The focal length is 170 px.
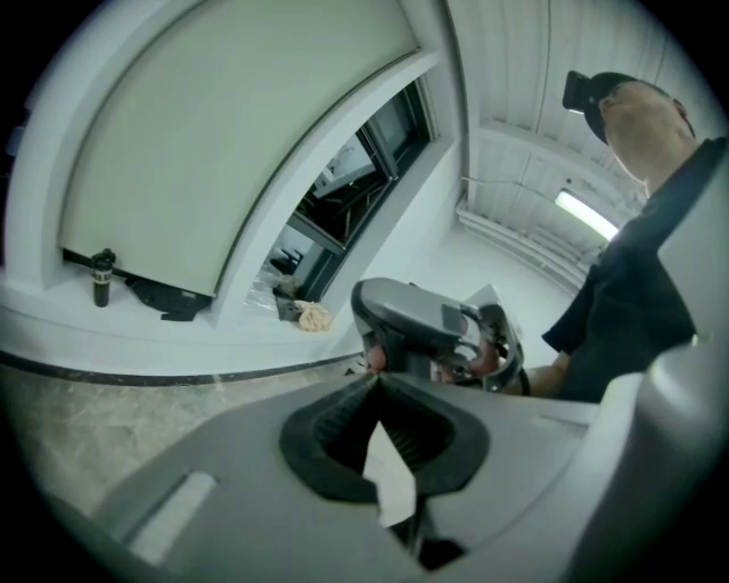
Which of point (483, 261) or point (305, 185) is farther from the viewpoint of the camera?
point (483, 261)

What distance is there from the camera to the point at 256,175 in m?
0.54

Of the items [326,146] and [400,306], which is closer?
[400,306]

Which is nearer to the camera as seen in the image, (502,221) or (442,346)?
(442,346)

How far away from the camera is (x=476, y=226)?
208.3 centimetres

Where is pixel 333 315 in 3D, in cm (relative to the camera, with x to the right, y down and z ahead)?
(-29.1, 21.6, 131.0)

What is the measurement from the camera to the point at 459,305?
0.14m

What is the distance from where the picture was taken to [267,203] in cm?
57.4

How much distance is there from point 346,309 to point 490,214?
2.50 metres

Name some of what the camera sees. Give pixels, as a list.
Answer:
- pale oblong inset (169, 518)

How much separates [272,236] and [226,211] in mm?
221

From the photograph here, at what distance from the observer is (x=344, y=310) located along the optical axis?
134.0 cm

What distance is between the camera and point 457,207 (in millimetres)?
2085

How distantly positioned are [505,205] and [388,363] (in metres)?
2.66

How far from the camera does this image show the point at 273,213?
0.57 m

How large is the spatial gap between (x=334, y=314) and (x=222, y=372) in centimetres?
83.6

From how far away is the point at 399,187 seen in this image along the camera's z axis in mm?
1279

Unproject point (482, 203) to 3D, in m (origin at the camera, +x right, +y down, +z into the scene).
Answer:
(1.608, -1.228, 2.056)
